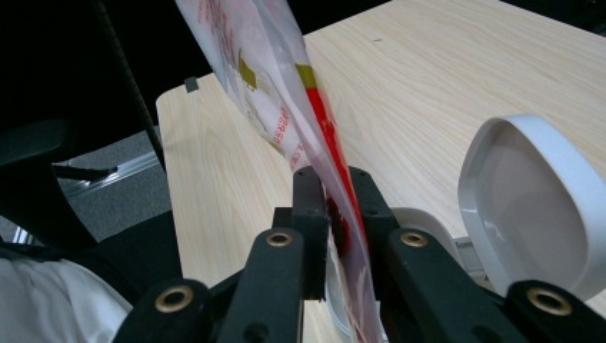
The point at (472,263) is 9.9cm above the work surface.
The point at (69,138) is 5.4cm above the work surface.
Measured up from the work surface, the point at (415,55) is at 0.0cm.
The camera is 27.2cm above the work surface.
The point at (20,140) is 6.6cm above the work surface.
